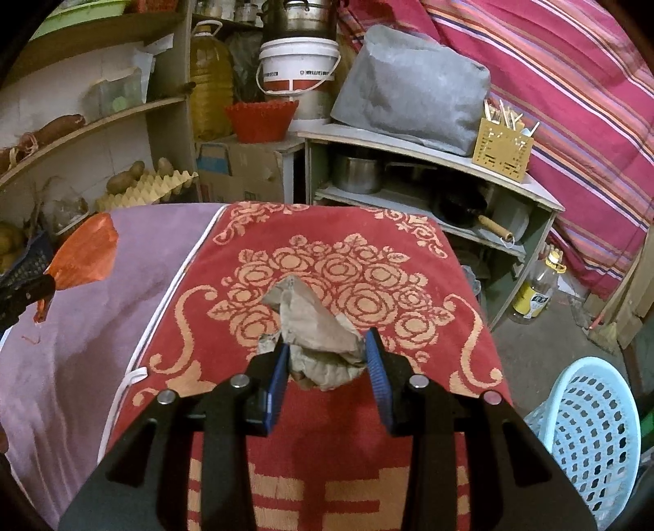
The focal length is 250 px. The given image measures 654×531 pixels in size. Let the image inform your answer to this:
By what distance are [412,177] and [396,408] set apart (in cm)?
95.1

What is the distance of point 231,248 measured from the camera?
299 mm

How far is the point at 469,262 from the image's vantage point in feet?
2.77

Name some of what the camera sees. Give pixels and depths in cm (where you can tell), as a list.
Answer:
- red rose-patterned cloth (368,245): 31.8 cm
- white bucket (301,65): 64.1 cm
- low grey cabinet (429,151): 56.7 cm
- red basket (262,119): 60.6 cm
- light blue plastic basket (589,441)

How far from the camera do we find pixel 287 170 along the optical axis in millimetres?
628

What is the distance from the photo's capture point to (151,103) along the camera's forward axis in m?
0.44

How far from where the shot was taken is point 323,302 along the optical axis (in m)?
0.24

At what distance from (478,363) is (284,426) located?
0.560 ft

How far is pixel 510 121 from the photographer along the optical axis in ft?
1.48

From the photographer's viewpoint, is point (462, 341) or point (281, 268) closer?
point (462, 341)

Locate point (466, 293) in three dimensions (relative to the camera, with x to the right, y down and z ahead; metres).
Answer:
(0.157, 0.029, 0.255)

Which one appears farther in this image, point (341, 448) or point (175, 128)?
point (175, 128)

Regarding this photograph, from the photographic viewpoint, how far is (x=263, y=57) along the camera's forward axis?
649 mm

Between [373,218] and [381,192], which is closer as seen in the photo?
[373,218]

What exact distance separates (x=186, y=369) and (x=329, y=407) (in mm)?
121

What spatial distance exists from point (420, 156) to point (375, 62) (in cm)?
32.6

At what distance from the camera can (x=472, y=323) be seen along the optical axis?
220 mm

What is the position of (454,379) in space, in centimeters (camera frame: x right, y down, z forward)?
(10.5, 9.3, 17.5)
